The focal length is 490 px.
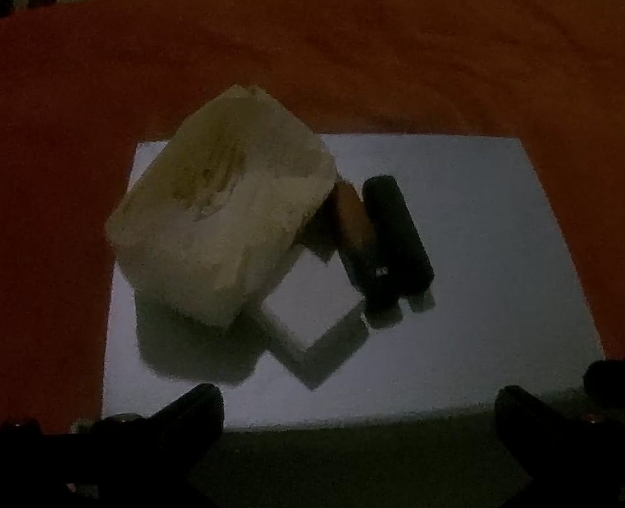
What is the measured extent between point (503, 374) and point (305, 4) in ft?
1.749

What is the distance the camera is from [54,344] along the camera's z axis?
0.345 m

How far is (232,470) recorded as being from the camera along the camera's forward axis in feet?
0.980

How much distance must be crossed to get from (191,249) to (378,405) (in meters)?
0.152

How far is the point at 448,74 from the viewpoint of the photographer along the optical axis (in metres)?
0.534

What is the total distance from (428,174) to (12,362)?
377 mm

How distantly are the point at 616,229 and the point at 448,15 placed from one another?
1.231 feet

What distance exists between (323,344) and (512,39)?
52.1 centimetres

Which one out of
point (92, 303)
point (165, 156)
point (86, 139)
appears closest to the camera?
point (165, 156)

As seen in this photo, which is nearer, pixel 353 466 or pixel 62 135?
pixel 353 466

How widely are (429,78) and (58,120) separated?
421mm

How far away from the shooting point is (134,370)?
0.993ft

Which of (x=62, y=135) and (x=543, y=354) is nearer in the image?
(x=543, y=354)

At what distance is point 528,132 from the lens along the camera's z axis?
1.602 feet

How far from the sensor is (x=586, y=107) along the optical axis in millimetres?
523

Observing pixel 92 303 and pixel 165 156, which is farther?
pixel 92 303

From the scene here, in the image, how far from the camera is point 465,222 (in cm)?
37.3

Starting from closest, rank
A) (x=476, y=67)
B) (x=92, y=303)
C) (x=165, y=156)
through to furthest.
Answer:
1. (x=165, y=156)
2. (x=92, y=303)
3. (x=476, y=67)

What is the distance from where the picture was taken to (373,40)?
0.563 metres

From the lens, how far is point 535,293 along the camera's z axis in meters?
0.341

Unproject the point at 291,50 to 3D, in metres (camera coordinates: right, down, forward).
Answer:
(-0.029, -0.242, 0.546)

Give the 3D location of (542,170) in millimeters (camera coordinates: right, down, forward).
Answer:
(235, -89, 460)

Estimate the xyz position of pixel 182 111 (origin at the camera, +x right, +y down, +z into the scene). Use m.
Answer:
(-0.137, -0.148, 0.483)
